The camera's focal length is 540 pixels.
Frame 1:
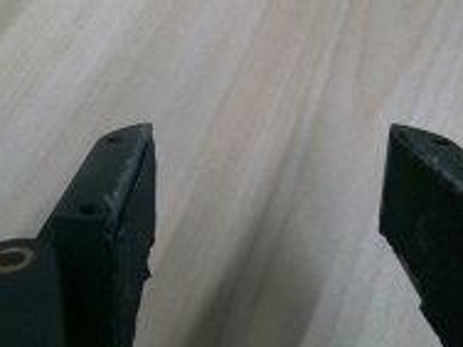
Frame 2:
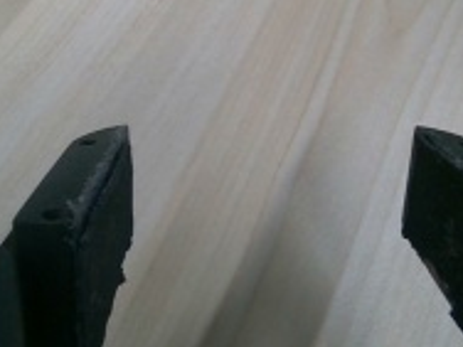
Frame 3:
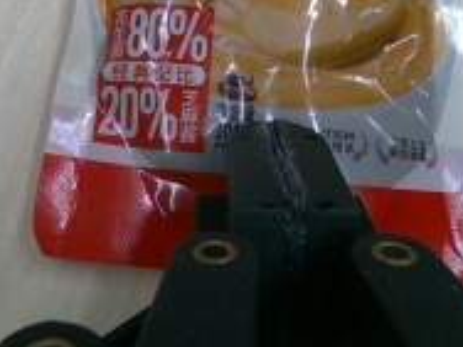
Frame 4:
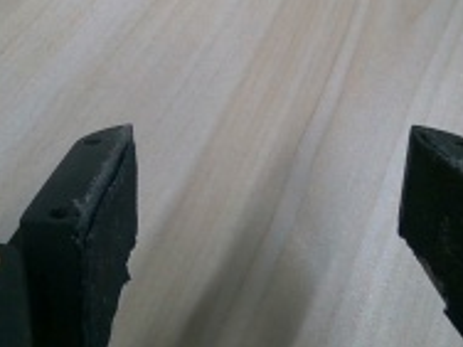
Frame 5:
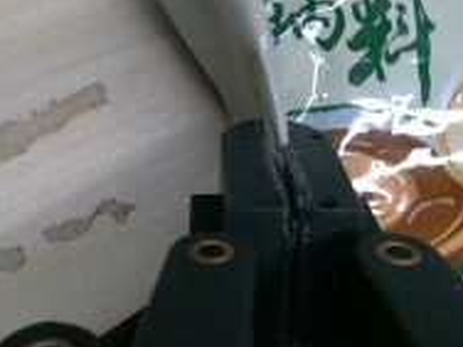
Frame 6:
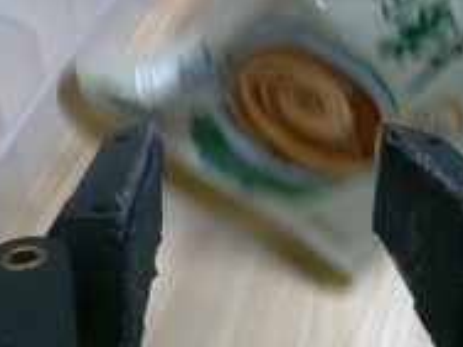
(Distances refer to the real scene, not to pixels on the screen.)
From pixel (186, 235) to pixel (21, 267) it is 13 centimeters.
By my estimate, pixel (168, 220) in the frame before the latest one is 12 centimeters from the camera.
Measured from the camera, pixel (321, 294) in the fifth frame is 8 centimeters away.
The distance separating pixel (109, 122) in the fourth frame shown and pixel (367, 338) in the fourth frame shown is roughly 8 centimeters.
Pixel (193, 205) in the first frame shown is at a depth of 13 centimeters.
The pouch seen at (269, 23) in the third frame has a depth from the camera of 11 centimeters.
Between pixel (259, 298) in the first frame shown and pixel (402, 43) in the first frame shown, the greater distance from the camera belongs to pixel (402, 43) in the first frame shown.
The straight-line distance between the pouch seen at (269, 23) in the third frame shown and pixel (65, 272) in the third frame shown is 7 centimeters.
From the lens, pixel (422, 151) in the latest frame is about 9 centimeters away.
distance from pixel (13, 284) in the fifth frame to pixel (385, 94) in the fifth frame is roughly 8 centimeters
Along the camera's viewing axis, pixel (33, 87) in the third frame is 11 centimeters out.
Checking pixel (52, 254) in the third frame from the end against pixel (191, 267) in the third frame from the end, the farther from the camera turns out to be pixel (191, 267) in the third frame from the end.
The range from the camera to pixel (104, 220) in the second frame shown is 8 centimeters.
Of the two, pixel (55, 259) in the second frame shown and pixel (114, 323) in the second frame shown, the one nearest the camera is pixel (55, 259) in the second frame shown.
